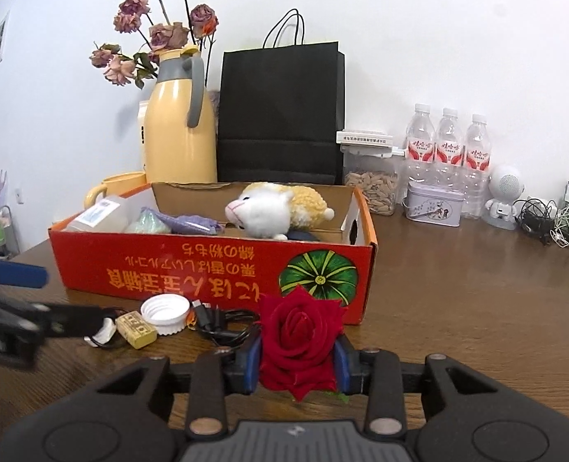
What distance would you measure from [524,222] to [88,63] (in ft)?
4.47

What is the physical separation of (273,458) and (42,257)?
0.49 m

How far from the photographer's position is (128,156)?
0.85 m

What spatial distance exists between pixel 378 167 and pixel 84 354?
0.52 meters

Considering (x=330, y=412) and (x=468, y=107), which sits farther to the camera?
(x=468, y=107)

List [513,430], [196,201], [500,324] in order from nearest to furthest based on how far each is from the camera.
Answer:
[513,430], [500,324], [196,201]

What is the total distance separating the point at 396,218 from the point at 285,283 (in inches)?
14.67

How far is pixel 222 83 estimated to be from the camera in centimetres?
58.7

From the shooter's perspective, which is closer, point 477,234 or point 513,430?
point 513,430

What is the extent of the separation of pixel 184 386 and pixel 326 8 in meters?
0.74

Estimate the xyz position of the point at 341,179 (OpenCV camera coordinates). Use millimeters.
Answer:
(108, -100, 578)

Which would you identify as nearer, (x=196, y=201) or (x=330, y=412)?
(x=330, y=412)

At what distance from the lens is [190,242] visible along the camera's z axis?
0.23 metres

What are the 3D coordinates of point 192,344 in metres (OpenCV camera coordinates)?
(-0.071, 0.084, 0.212)

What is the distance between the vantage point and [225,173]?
638mm

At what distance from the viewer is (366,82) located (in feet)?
1.95

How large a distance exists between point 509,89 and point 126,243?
749 millimetres

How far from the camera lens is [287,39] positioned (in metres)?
0.61

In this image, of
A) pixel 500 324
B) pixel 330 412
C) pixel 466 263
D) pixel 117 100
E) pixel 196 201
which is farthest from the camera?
pixel 117 100

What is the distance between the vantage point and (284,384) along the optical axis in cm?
11.5

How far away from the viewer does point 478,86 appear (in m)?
0.51

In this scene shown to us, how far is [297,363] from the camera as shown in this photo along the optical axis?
0.11 meters

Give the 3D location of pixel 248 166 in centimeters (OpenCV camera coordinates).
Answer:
(-7.5, -13.4, 61.8)
